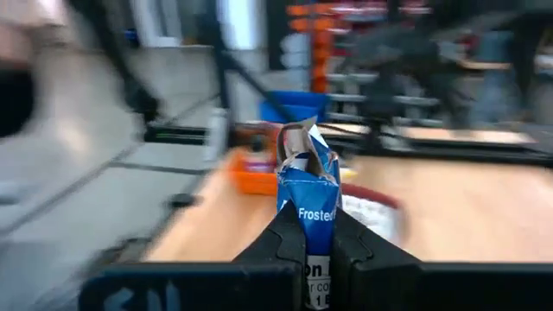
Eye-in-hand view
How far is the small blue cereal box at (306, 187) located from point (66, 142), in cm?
~368.1 cm.
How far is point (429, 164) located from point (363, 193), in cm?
~36.9 cm.
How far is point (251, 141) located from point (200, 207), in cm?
~16.1 cm.
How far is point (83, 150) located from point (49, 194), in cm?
~77.0 cm.
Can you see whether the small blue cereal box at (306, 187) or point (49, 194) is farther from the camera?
Point (49, 194).
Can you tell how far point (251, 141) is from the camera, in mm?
~529 mm.
